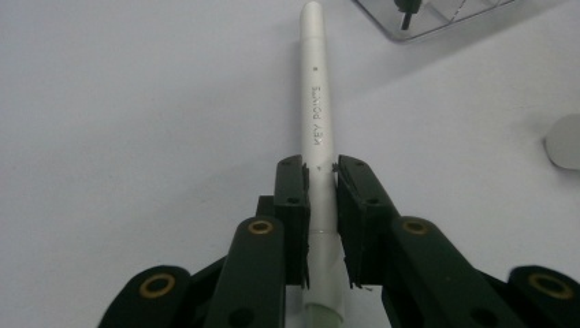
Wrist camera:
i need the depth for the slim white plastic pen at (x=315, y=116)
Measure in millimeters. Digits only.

98

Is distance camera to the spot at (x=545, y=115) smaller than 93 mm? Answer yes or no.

No

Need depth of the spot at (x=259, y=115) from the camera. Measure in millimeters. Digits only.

140

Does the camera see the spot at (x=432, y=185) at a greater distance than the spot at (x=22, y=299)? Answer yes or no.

Yes

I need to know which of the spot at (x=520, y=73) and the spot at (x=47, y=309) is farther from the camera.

spot at (x=520, y=73)

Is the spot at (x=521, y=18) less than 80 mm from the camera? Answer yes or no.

No

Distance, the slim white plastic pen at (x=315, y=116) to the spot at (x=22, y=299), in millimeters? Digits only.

115

